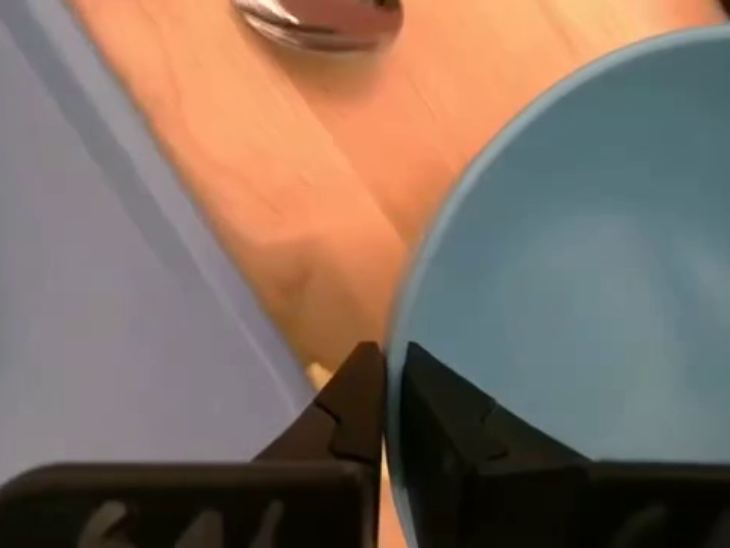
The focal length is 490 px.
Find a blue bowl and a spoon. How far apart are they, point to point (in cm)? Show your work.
Blue bowl: at (612, 291), depth ≈ 13.2 cm
Spoon: at (314, 25), depth ≈ 15.0 cm
Gap across the image ≈ 11.5 cm
Depth gap = 15.0 - 13.2 = 1.8 cm
Straight-line distance = √(gap across the image² + depth gap²) = √(11.5² + 1.8²) = 11.6 cm
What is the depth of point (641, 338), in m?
0.135
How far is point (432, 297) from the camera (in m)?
0.113
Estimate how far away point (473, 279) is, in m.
0.119
